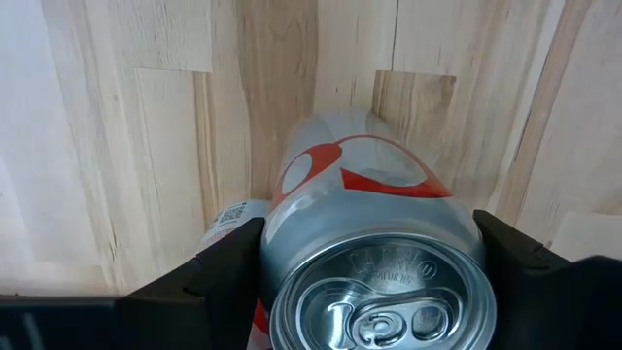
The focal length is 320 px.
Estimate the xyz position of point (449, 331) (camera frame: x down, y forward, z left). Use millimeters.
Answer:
(37, 75, -33)

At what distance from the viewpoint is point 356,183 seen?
7.6cm

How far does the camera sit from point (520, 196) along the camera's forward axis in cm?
19.6

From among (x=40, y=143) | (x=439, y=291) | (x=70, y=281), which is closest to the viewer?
(x=439, y=291)

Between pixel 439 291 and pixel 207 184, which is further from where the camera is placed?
pixel 207 184

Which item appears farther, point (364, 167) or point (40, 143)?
point (40, 143)

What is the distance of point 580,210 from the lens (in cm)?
19.9

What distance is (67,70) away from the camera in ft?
0.567

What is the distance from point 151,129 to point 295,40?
99mm

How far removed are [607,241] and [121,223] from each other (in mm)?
324

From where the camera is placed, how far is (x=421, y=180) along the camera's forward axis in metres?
0.082

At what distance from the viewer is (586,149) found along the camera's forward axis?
18.4 cm

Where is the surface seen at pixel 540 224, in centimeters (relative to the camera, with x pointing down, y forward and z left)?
(3.0, 20.3, -14.9)

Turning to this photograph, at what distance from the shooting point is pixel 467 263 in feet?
0.236

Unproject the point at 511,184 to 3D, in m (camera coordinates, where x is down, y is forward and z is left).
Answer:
(0.004, 0.193, -0.123)

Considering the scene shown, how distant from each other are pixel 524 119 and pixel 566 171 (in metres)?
0.046

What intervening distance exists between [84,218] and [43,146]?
51 mm

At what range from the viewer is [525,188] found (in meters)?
0.194

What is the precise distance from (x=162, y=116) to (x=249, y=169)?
2.29 inches

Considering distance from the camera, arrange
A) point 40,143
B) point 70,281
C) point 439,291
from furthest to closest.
point 70,281 → point 40,143 → point 439,291

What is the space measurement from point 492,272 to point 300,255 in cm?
4.1

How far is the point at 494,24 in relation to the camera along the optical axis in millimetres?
160
